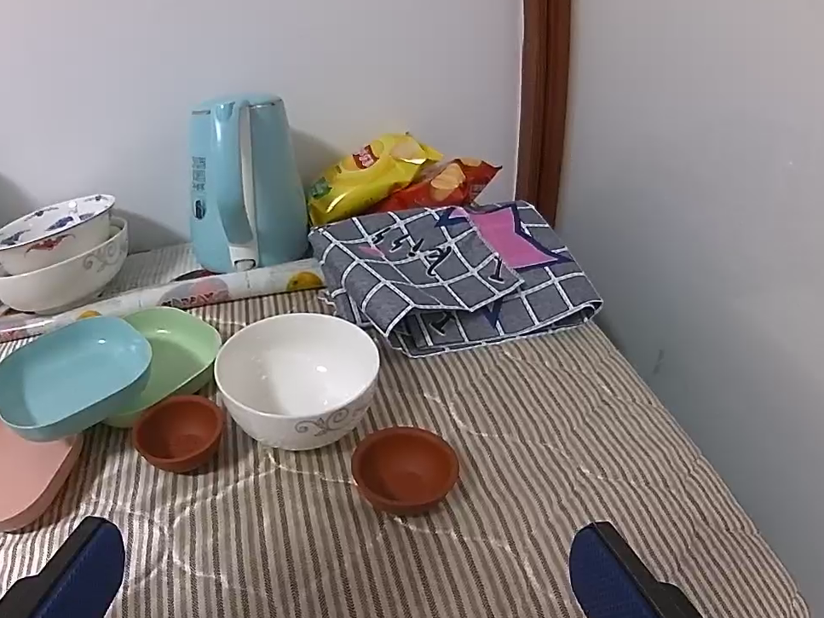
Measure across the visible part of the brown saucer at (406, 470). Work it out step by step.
True size ≈ 7.2 cm
Edges: (352, 470), (458, 470)
Size in pixels = 458 - 352 = 106 px
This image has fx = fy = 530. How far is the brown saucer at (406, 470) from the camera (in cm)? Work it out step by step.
Distance from the camera = focal length * true size / size in pixels = 530 * 7.2 / 106 = 36.0 cm
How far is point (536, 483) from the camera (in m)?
0.360
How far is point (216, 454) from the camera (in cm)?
39.6
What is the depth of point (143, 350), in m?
0.409
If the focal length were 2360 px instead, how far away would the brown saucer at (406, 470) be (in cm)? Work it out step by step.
Distance from the camera = focal length * true size / size in pixels = 2360 * 7.2 / 106 = 160.3 cm
